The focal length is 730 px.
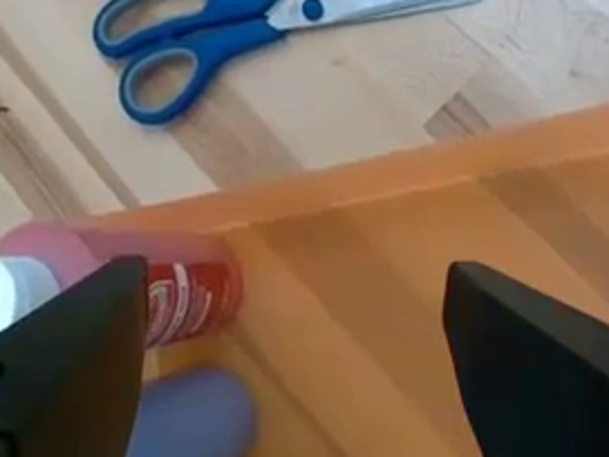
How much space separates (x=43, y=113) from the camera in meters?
0.392

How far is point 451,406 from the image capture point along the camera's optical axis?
332 mm

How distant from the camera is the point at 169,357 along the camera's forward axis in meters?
0.367

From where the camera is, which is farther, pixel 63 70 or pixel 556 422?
pixel 63 70

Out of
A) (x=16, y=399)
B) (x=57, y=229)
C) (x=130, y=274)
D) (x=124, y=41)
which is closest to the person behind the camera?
(x=16, y=399)

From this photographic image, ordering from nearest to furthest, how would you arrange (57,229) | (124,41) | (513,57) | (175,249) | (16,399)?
1. (16,399)
2. (57,229)
3. (175,249)
4. (513,57)
5. (124,41)

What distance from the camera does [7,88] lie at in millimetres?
399

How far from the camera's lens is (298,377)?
350 mm

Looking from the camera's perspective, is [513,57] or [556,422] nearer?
[556,422]

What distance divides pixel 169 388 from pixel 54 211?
138mm

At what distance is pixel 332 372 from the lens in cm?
34.5

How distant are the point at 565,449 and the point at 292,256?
276 mm

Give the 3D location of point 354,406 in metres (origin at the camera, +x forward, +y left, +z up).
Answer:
(0.342, -0.022, -0.080)

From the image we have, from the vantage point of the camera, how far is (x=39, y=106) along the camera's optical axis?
0.393 m

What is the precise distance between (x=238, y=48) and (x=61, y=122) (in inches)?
4.37

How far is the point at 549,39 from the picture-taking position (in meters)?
0.327

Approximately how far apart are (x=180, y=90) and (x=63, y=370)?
0.316 meters

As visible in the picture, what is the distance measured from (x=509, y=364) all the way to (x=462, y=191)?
9.90 inches

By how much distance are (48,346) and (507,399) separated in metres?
0.053

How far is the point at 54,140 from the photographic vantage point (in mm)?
389

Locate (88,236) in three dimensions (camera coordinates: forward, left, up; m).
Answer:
(0.238, 0.072, -0.003)

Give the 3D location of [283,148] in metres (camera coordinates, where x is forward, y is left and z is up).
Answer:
(0.356, 0.011, 0.039)

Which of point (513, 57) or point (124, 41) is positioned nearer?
point (513, 57)
